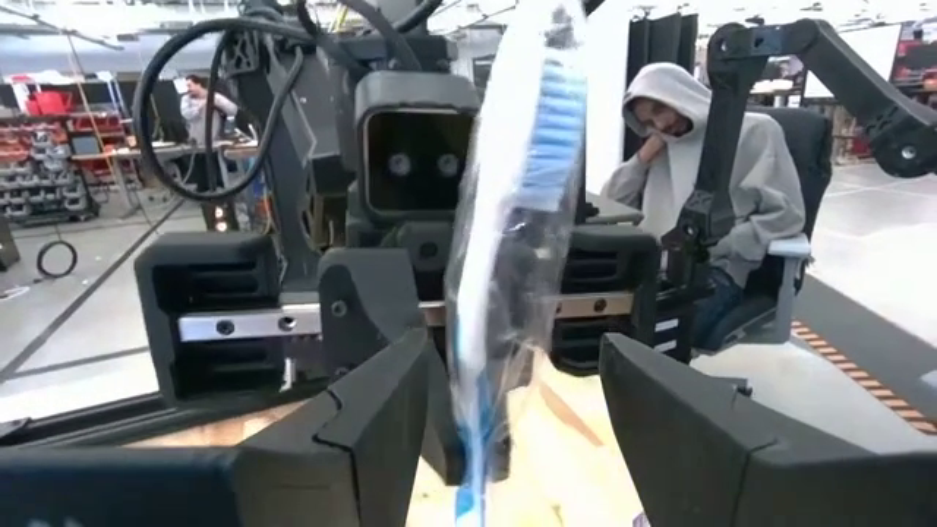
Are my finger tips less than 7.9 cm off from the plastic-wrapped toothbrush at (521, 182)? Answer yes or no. Yes.
